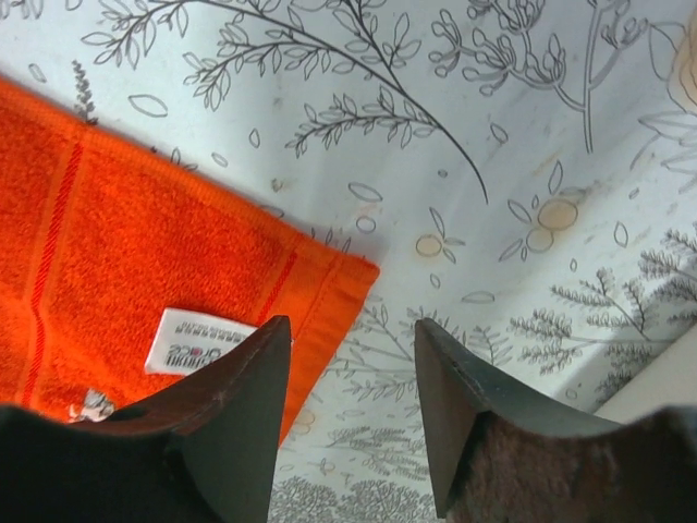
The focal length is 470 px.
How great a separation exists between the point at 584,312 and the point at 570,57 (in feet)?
0.300

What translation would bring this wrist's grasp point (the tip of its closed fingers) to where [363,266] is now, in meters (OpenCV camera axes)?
(0.004, -0.017, 0.008)

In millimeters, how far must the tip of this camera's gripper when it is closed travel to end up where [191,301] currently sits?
58

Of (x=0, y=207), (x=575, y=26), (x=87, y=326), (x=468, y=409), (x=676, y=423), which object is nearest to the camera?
(x=676, y=423)

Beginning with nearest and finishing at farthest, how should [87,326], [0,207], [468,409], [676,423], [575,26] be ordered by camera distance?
[676,423] → [468,409] → [575,26] → [0,207] → [87,326]

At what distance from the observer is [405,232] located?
15.5cm

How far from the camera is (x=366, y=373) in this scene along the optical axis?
190 mm

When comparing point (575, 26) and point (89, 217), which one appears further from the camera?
point (89, 217)

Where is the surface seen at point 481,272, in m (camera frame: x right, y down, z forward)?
(0.047, 0.004, 0.164)

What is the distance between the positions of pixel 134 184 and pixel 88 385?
9.6cm

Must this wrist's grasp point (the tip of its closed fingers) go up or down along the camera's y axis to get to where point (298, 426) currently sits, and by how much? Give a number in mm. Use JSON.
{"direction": "down", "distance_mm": 54}

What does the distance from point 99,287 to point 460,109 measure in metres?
0.129

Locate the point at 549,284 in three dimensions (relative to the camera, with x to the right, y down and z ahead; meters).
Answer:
(0.072, 0.008, 0.166)

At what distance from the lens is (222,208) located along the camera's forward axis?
0.148 m

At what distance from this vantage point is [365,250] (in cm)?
15.9

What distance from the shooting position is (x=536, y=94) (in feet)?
0.432

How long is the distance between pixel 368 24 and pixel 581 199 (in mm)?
85

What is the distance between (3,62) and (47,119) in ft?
0.055

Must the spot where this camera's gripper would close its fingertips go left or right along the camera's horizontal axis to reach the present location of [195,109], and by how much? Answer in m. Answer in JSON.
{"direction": "left", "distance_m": 0.044}

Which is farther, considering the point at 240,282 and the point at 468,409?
the point at 240,282

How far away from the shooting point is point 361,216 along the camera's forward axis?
0.152 metres

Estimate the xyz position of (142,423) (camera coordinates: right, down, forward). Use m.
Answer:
(-0.029, 0.022, 0.065)

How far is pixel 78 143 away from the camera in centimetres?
13.7

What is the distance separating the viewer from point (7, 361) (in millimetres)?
180

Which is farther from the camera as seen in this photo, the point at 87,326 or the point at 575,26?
the point at 87,326

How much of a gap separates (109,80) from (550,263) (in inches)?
5.81

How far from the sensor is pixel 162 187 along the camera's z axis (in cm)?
14.4
